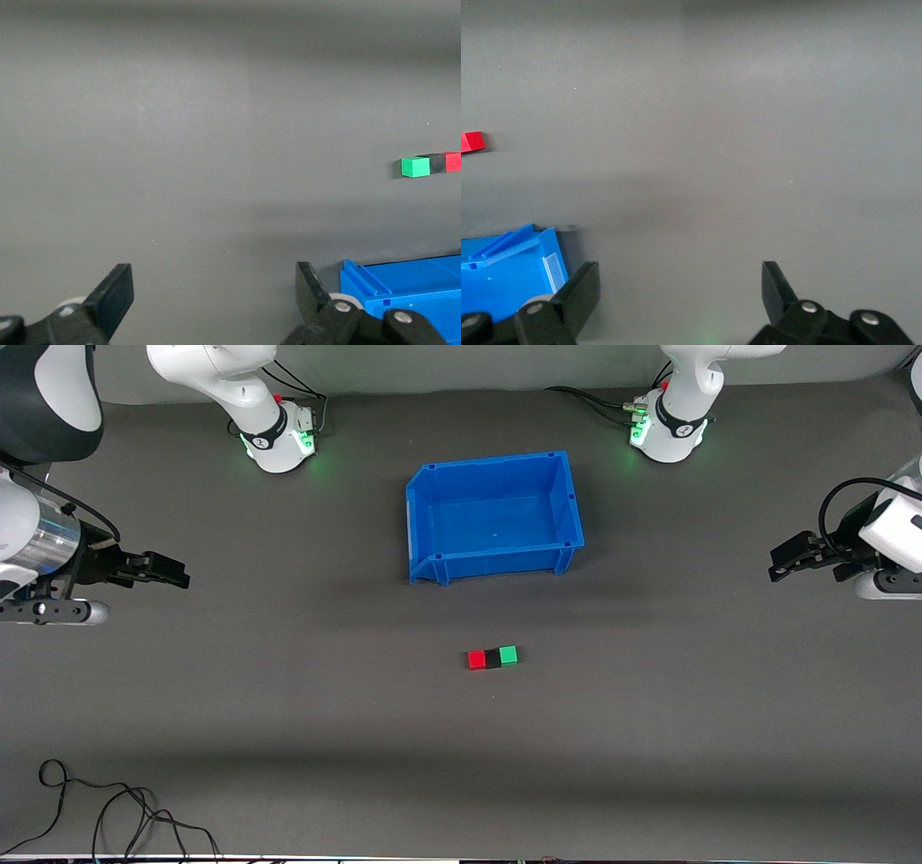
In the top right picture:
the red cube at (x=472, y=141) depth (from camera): 537 mm
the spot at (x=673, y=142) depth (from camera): 545 mm
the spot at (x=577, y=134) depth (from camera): 549 mm
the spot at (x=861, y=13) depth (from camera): 472 mm
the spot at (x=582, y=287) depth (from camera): 130 mm
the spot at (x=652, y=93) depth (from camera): 523 mm
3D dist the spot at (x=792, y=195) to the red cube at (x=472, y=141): 640 mm
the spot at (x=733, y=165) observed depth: 550 mm
